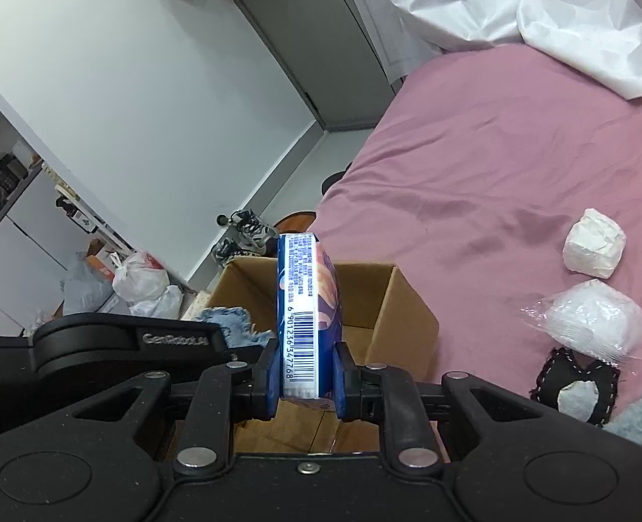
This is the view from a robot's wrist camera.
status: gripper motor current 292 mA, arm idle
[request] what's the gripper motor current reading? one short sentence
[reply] The gripper motor current is 292 mA.
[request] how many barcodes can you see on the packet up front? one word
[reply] One
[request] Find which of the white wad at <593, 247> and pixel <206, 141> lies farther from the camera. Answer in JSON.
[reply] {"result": "pixel <206, 141>"}
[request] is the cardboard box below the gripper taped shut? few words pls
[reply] no, it's open
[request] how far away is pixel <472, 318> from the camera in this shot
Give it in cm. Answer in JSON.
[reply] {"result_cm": 26.4}
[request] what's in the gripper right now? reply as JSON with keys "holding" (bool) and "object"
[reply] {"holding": true, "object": "blue and white packet"}
